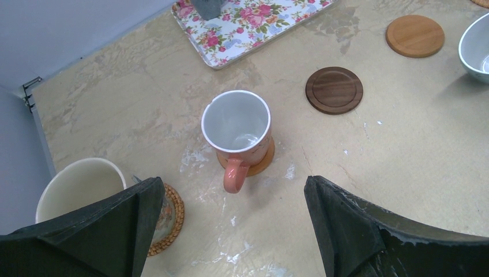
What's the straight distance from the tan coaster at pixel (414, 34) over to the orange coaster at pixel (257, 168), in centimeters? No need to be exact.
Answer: ~35 cm
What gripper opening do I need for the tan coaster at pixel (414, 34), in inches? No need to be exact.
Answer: ~4 in
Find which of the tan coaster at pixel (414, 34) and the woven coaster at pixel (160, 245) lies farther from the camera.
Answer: The tan coaster
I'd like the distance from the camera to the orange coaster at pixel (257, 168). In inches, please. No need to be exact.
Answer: ~14 in
